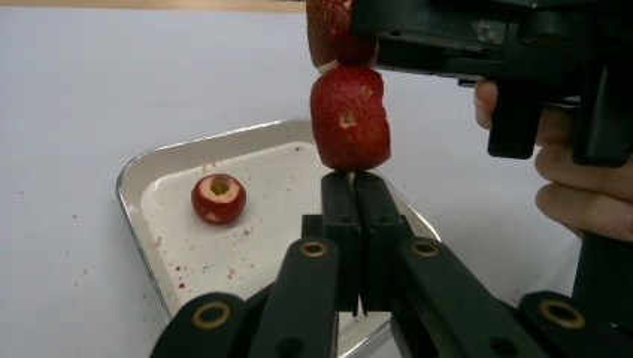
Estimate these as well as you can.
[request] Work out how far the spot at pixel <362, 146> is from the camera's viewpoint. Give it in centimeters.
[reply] About 7.9 centimetres
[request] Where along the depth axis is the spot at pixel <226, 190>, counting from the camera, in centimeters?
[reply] About 18.5 centimetres
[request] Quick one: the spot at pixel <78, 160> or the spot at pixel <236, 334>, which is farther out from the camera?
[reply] The spot at pixel <78, 160>
